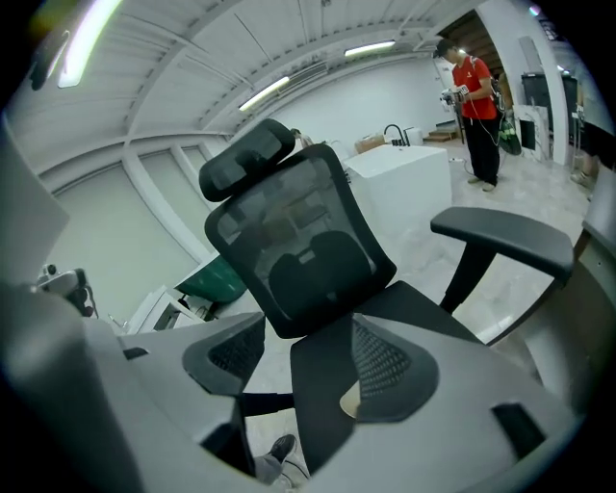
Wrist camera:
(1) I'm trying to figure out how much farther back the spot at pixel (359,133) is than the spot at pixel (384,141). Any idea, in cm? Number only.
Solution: 45.4
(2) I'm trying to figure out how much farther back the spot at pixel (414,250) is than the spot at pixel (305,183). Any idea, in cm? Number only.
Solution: 56.1
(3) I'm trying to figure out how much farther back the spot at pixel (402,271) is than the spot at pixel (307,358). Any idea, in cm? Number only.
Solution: 53.9
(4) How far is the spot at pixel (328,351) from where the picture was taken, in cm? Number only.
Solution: 39.4
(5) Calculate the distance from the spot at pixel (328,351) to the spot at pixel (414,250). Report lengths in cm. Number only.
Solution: 103.4
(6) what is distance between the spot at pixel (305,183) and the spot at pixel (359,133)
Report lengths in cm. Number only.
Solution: 423.5
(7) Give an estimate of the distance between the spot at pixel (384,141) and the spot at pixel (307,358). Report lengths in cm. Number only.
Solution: 416.7
